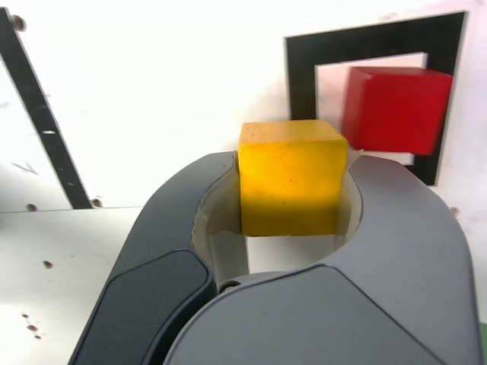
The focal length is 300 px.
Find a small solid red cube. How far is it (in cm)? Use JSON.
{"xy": [394, 110], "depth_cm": 14.6}
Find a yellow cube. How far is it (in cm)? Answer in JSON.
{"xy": [291, 161], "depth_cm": 10.3}
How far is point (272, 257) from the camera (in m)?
0.252
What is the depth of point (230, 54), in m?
0.183
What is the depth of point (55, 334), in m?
0.348
